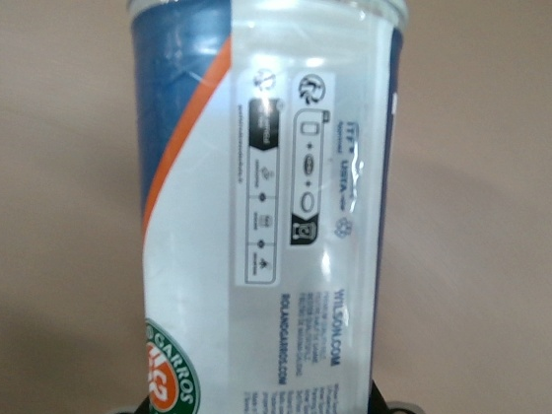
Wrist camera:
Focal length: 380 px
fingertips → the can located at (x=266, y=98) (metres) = 0.123
